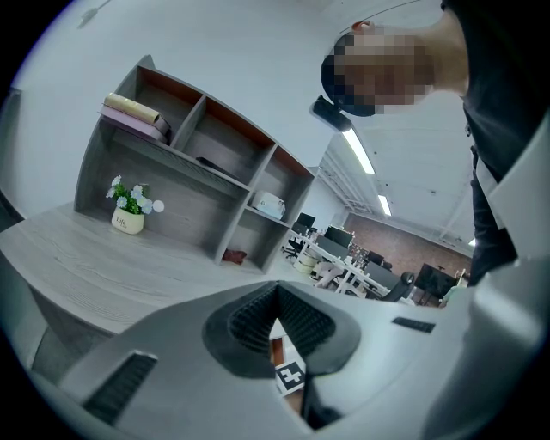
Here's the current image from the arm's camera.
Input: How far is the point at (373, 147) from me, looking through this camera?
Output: Along the camera's viewing axis, the point at (373, 147) is 1.846 meters out.
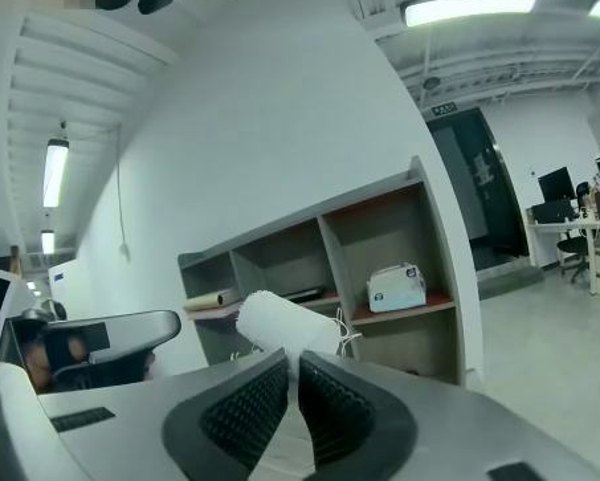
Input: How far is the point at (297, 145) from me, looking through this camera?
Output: Along the camera's viewing axis, the point at (297, 145) is 0.625 meters out.
